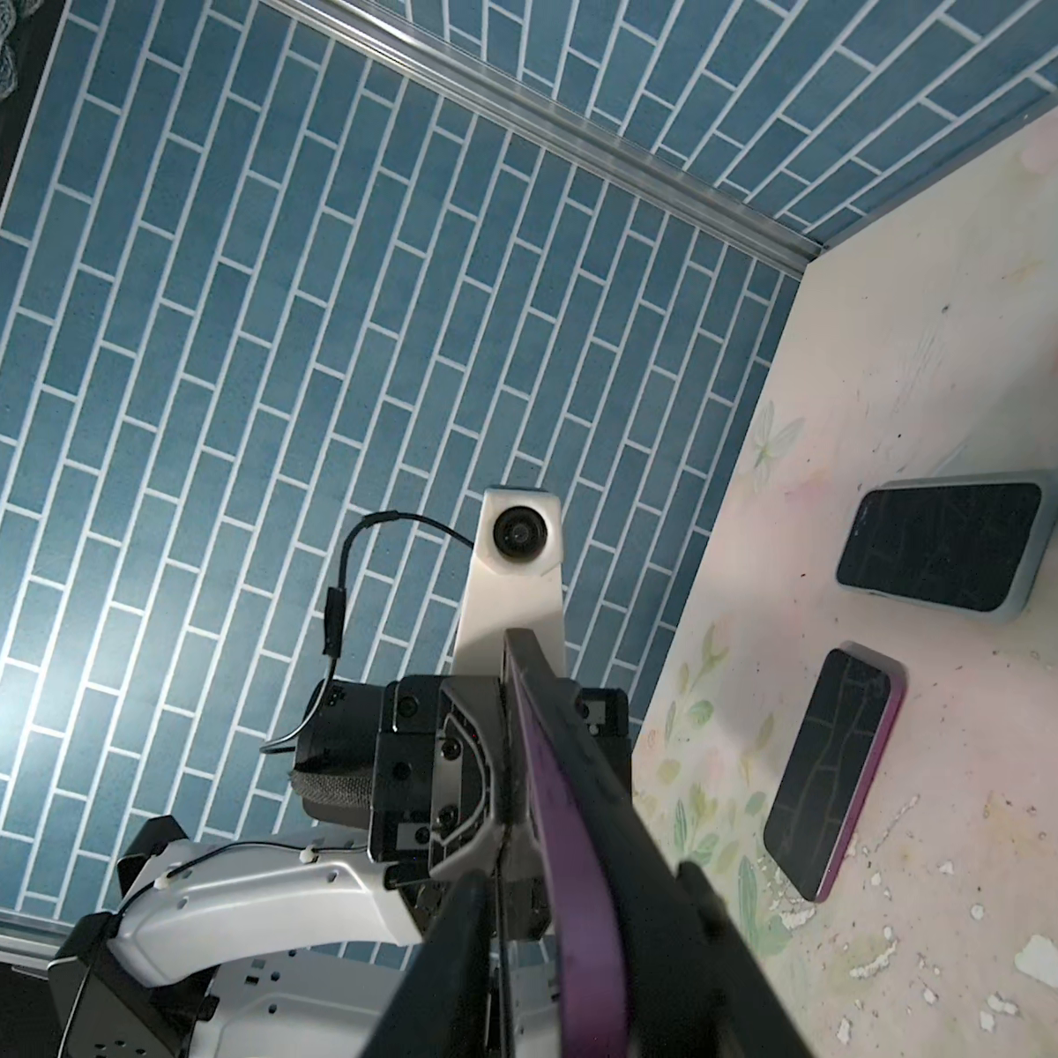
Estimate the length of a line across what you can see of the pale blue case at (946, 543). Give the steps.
True size ≈ 7.8 cm
Endpoints: (932, 606), (962, 476)
Size in pixels = √((962 - 932)² + (606 - 476)²) = 133 px
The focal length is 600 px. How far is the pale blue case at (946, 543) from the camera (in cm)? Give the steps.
Distance = focal length × true size / size in pixels = 600 × 7.8 / 133 = 35.2 cm
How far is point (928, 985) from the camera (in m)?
0.295
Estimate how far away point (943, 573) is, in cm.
35.4
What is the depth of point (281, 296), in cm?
65.7
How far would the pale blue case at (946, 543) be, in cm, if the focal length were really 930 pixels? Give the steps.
Distance = focal length × true size / size in pixels = 930 × 7.8 / 133 = 54.5 cm
